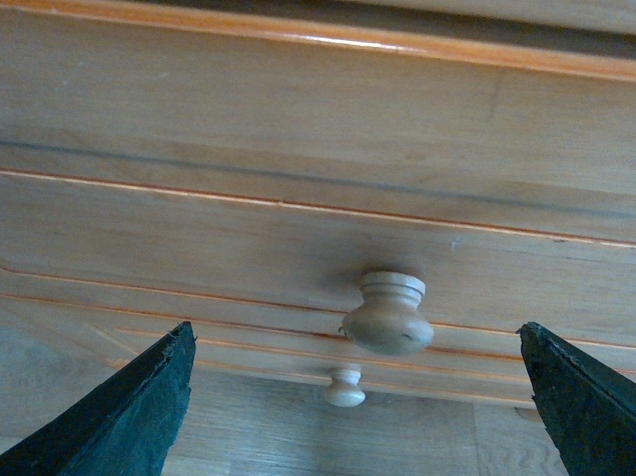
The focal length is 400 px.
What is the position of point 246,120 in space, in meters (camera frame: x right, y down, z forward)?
(-0.012, -0.019, 0.066)

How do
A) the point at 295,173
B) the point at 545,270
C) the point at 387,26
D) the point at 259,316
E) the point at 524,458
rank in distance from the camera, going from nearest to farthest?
the point at 387,26, the point at 295,173, the point at 545,270, the point at 259,316, the point at 524,458

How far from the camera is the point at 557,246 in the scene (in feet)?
0.29

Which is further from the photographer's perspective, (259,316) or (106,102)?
(259,316)

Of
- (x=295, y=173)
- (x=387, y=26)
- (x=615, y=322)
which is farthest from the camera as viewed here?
(x=615, y=322)

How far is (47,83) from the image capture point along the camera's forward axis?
2.51 inches

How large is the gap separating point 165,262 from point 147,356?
42 millimetres

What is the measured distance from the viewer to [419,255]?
0.323ft

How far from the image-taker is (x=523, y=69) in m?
0.05

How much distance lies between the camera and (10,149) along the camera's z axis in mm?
78

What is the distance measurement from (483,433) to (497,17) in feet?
1.49

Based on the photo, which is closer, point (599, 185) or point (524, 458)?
point (599, 185)

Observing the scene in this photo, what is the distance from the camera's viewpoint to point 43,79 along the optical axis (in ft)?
0.21

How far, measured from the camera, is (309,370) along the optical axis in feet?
0.83

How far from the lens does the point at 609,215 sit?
7.6cm

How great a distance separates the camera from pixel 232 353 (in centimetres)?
23.5

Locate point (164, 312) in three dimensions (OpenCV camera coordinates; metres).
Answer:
(-0.066, 0.032, 0.170)

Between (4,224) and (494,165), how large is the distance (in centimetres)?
12.2

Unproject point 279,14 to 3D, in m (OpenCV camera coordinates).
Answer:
(-0.005, -0.029, 0.052)

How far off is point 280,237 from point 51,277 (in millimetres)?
105

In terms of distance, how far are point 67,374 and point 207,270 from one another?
0.41 metres

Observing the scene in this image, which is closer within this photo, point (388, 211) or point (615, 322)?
point (388, 211)

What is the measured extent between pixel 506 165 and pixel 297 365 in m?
0.20
